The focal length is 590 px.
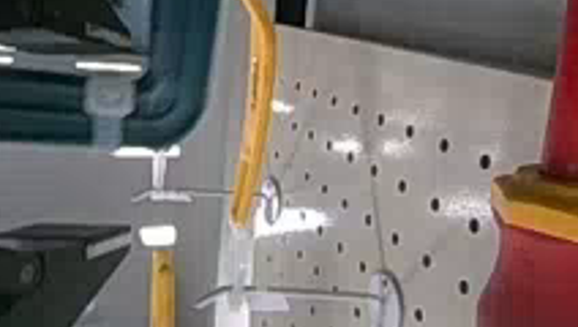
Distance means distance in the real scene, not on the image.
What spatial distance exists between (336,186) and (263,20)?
14.6cm

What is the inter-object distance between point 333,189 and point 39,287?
0.863ft

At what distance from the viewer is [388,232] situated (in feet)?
1.027

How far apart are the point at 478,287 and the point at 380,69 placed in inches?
5.17

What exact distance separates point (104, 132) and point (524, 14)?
211 millimetres

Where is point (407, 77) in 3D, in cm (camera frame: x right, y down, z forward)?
(6.1, -4.4, 29.5)

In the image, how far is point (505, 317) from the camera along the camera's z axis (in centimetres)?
10.2

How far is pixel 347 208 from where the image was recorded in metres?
0.354

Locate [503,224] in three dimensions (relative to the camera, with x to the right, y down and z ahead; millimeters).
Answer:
(38, 11, 102)

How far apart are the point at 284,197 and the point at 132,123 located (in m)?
0.339

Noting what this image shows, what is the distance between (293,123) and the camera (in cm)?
42.9

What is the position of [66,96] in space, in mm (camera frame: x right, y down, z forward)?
(-38, -12, 109)

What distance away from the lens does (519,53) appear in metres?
0.259

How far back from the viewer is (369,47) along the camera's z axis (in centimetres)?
32.9

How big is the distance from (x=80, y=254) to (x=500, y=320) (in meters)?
0.084

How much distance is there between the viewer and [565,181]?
0.096 m

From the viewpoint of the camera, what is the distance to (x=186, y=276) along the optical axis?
272.4cm

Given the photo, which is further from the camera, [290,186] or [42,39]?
[290,186]

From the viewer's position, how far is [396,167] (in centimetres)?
30.4

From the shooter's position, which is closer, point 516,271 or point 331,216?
point 516,271

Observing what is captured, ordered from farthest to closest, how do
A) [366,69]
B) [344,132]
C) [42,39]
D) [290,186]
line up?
1. [290,186]
2. [344,132]
3. [366,69]
4. [42,39]

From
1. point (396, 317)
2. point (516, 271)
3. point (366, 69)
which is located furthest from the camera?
point (366, 69)

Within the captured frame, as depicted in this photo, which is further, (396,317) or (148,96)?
(396,317)
